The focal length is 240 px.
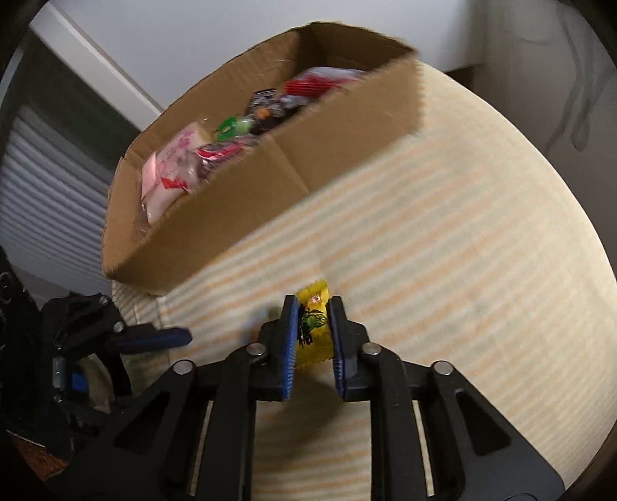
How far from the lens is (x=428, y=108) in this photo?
0.15 m

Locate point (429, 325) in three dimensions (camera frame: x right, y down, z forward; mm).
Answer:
(63, 43, 106)

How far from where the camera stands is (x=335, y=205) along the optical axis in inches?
6.05

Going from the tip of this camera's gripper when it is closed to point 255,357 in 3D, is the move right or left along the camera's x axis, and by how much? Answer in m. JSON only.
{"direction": "left", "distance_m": 0.019}

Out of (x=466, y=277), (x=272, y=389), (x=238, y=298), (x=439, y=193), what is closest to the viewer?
(x=272, y=389)

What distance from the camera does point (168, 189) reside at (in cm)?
17.1

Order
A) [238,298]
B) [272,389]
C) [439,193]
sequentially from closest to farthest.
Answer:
[272,389] → [439,193] → [238,298]

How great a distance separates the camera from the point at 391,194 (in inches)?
5.56

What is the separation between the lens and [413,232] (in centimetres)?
12.7

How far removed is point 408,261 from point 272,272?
8.5cm

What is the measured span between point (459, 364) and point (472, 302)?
0.03 m

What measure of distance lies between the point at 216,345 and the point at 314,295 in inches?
3.34

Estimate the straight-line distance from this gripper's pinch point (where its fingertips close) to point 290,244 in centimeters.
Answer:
4.5

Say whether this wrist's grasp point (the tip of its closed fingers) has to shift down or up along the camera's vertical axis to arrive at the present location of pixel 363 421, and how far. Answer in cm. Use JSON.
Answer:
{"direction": "down", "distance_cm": 6.1}

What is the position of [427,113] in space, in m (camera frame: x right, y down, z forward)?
(0.096, -0.104, 0.153)

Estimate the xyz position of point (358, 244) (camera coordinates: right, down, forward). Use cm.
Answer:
(3.0, 0.2, 13.7)

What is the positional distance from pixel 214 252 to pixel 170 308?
6.9 centimetres

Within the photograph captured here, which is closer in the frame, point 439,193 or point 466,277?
point 466,277

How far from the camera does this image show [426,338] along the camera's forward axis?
0.342 feet

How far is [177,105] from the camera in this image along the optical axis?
210 millimetres

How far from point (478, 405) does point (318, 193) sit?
0.15 m

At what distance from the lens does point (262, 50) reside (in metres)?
0.20

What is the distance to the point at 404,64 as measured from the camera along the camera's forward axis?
0.11 m

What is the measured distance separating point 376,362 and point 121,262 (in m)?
0.16

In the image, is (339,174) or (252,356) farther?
(339,174)

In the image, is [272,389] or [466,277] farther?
[466,277]

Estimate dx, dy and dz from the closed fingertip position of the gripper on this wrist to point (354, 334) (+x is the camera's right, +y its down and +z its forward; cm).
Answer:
(1.7, 0.0, -4.4)
